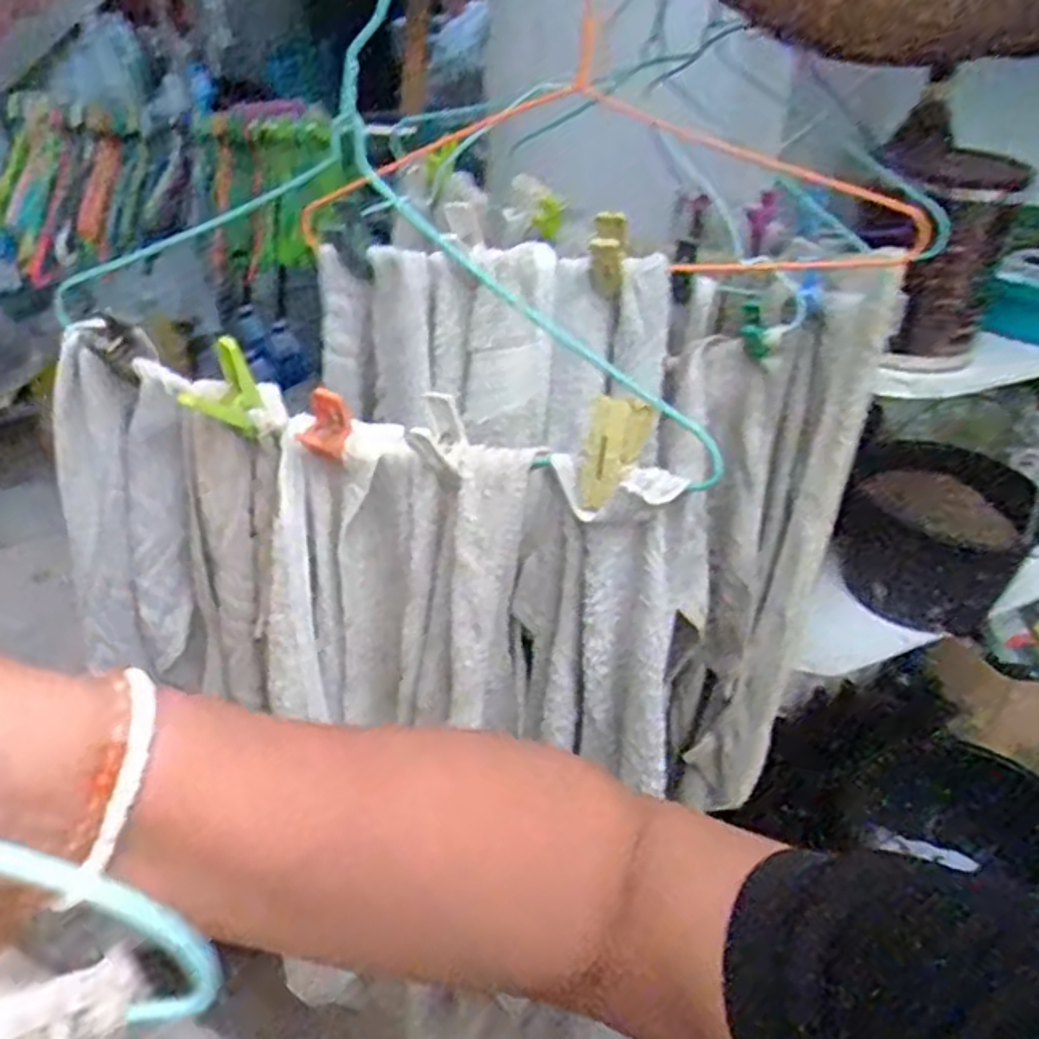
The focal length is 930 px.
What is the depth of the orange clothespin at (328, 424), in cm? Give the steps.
Opposite edges: (336, 393), (318, 456)
Real span ≈ 3.9 cm
Apparent span = √((336 − 318)² + (456 − 393)²) = 66 px
Depth = focal length × real span ÷ apparent span = 930 × 3.9 ÷ 66 = 55.0 cm
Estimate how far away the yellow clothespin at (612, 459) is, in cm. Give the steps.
Opposite edges: (624, 396), (598, 510)
Real span ≈ 6.2 cm
Apparent span = √((624 − 598)² + (510 − 396)²) = 117 px
Depth = focal length × real span ÷ apparent span = 930 × 6.2 ÷ 117 = 49.3 cm
